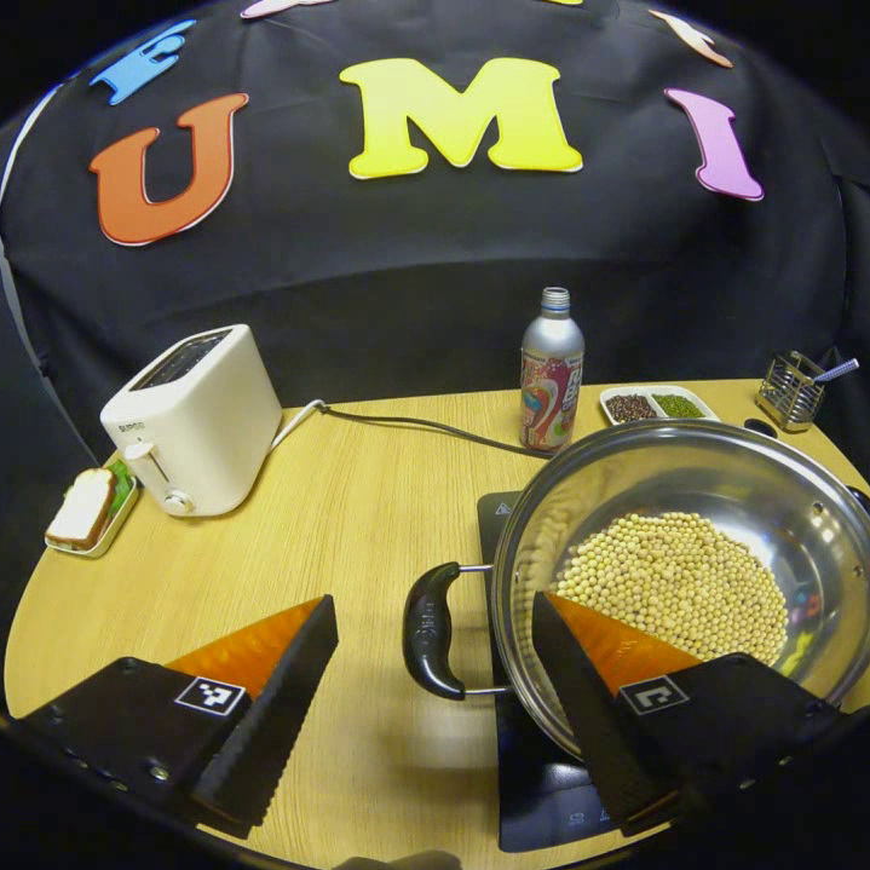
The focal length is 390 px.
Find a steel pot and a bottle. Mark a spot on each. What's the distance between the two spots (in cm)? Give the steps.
Steel pot: at (759, 507), depth ≈ 21.7 cm
Bottle: at (551, 378), depth ≈ 35.3 cm
Difference across the image ≈ 18.5 cm
Depth difference = 35.3 - 21.7 = 13.6 cm
Straight-line distance = √(difference across the image² + depth difference²) = √(18.5² + 13.6²) = 23.0 cm
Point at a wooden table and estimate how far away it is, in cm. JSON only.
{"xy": [349, 507], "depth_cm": 37.6}
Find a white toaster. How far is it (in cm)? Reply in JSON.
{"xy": [195, 418], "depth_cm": 30.8}
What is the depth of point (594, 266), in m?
0.51
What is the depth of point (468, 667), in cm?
23.0
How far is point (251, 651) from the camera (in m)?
0.09
